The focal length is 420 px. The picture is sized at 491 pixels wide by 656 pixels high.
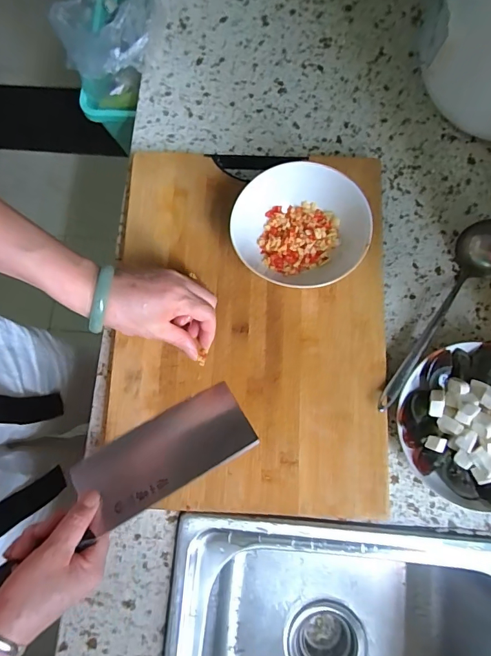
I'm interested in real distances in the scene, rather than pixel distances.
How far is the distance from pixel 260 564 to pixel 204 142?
1.950 feet

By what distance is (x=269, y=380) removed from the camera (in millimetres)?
442

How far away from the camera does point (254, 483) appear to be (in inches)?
16.57

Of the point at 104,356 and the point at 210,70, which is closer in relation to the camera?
the point at 104,356

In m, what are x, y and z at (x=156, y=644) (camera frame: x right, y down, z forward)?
(-0.090, 0.318, 0.414)

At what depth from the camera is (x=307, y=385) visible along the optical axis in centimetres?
43.9

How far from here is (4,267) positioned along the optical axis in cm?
35.2

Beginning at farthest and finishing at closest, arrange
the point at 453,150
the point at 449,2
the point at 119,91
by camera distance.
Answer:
the point at 119,91 > the point at 453,150 > the point at 449,2

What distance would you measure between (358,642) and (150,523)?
0.395 meters

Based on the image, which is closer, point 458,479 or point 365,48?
point 458,479

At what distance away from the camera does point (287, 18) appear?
0.560 metres

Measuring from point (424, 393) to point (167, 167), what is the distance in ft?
1.268

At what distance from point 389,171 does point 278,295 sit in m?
0.216

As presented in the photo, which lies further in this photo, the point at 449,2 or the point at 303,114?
the point at 303,114

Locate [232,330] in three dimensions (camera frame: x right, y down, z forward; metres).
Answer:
(-0.014, 0.004, 0.451)

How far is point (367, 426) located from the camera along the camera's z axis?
0.425 metres

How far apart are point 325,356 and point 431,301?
0.477ft

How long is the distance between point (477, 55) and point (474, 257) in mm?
203

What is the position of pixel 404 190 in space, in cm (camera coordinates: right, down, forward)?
(19.4, -16.7, 50.9)

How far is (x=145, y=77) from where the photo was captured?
1.772 ft

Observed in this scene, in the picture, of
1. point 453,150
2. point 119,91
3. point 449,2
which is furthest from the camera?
point 119,91

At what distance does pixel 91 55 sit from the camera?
0.513m

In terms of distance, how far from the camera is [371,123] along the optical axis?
525 millimetres
